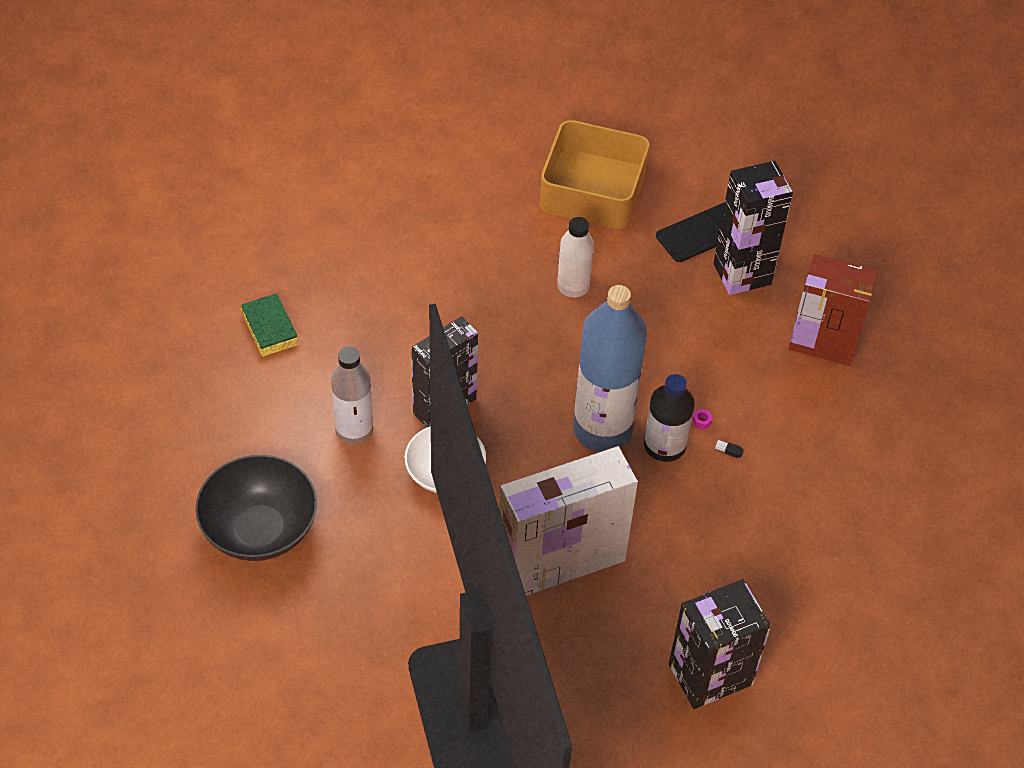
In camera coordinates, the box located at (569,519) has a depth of 2.32 meters.
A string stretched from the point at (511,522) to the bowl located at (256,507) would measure 0.41 meters.
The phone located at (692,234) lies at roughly 2.83 meters from the camera.
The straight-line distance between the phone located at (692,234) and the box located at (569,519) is 0.69 meters.
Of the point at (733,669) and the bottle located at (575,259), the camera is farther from the bottle located at (575,259).
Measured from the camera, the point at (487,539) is 2.00 meters away.
